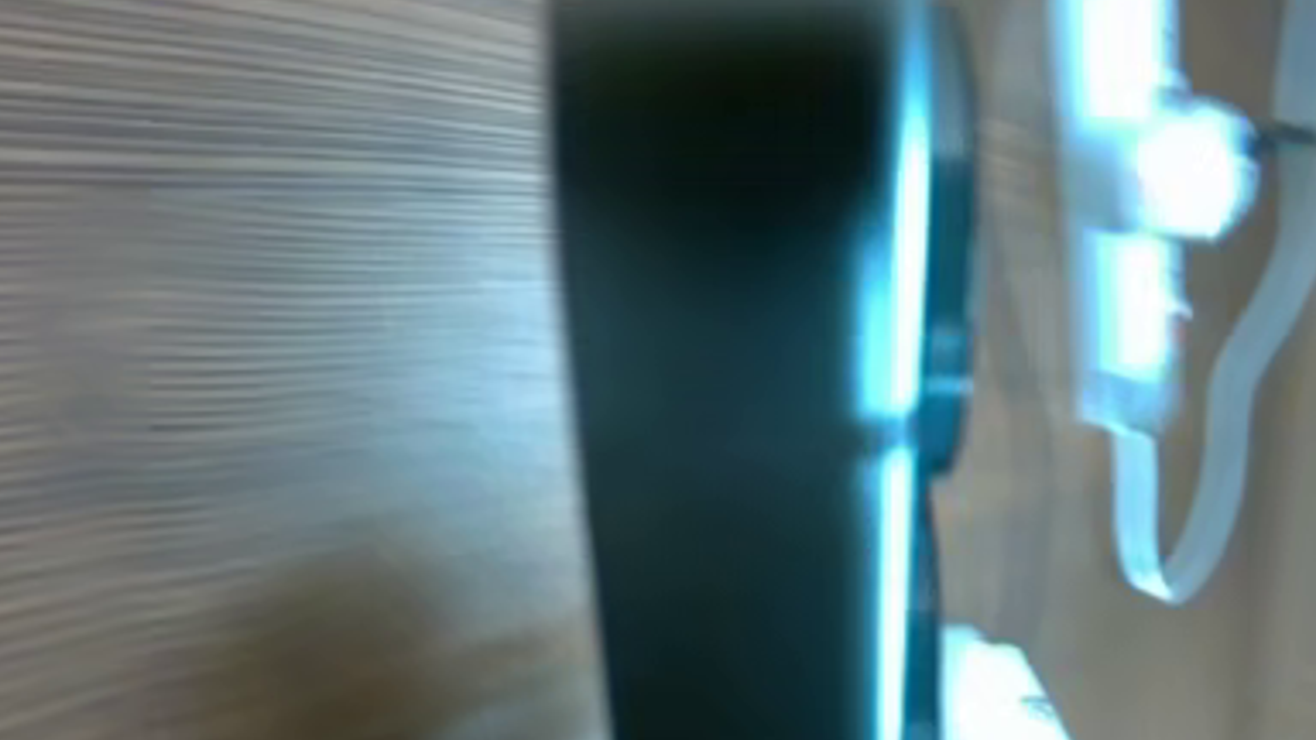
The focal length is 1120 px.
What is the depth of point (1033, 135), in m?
0.430
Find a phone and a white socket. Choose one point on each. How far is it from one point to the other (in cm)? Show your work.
Phone: at (735, 375), depth ≈ 4.8 cm
White socket: at (1149, 166), depth ≈ 44.8 cm
Offset in the image plane ≈ 17.0 cm
Depth offset = 44.8 − 4.8 = 40.0 cm
Straight-line distance = √(offset in the image plane² + depth offset²) = √(17.0² + 40.0²) = 43.5 cm
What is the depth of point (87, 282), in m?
0.164
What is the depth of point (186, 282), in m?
0.175
